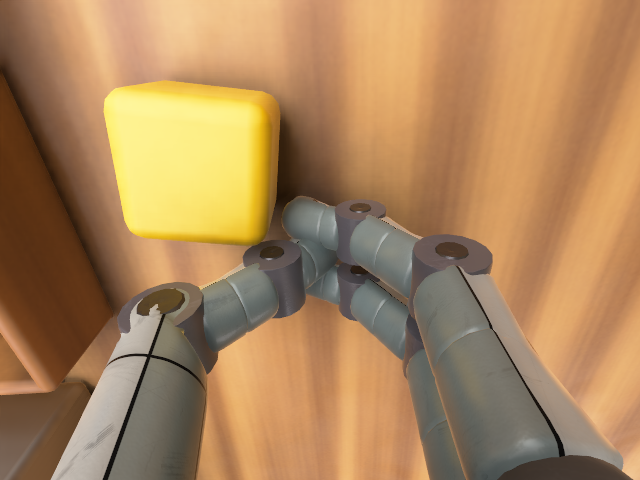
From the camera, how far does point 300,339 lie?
165mm

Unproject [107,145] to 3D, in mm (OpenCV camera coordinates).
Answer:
(-75, -33, 118)

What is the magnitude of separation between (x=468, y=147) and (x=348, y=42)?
0.184 ft

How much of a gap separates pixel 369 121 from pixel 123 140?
0.08 meters

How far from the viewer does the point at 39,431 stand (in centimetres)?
14.9

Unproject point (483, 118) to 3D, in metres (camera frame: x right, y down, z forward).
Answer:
(0.057, -0.043, 0.117)

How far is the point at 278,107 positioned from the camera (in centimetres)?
10.6

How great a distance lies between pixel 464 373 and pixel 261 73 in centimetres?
10.3

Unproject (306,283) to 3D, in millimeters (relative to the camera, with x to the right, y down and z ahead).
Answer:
(-4, 14, 108)

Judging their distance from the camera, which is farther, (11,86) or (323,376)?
(323,376)

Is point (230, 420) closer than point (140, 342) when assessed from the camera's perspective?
No

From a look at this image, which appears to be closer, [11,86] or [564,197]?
[11,86]

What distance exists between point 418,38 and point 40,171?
13.6cm

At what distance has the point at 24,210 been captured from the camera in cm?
11.0

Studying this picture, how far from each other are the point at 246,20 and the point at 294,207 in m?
0.06

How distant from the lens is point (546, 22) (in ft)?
0.34

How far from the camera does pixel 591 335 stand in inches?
6.65

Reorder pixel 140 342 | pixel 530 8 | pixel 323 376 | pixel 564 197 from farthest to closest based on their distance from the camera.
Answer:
pixel 323 376 → pixel 564 197 → pixel 530 8 → pixel 140 342

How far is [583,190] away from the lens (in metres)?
0.13

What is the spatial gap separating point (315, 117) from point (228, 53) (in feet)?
0.11

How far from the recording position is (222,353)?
169 mm

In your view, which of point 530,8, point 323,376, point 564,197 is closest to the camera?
point 530,8

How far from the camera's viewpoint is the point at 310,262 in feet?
0.35
